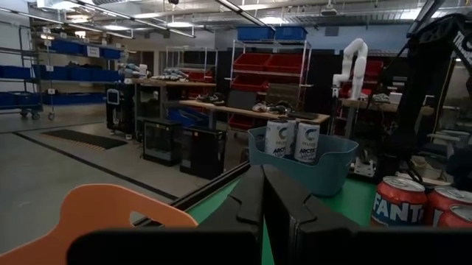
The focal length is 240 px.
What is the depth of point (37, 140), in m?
3.373
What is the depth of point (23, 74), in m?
3.976
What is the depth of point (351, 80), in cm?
250.7
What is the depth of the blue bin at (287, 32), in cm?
341.4
